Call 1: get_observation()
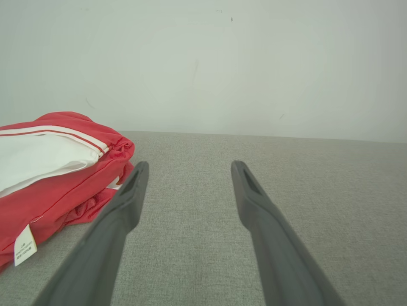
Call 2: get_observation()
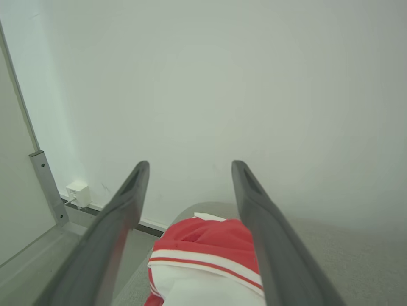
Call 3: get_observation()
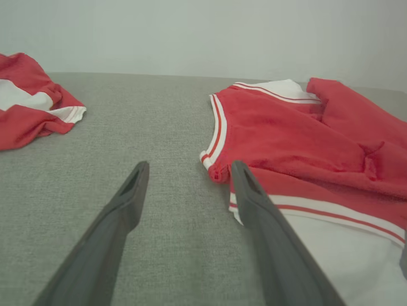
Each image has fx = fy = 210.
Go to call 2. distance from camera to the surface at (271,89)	18.7 inches
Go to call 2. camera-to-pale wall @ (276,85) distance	18.4 inches
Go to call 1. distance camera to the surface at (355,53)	22.6 inches
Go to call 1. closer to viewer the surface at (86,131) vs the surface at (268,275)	the surface at (268,275)
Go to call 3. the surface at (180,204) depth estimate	7.0 inches
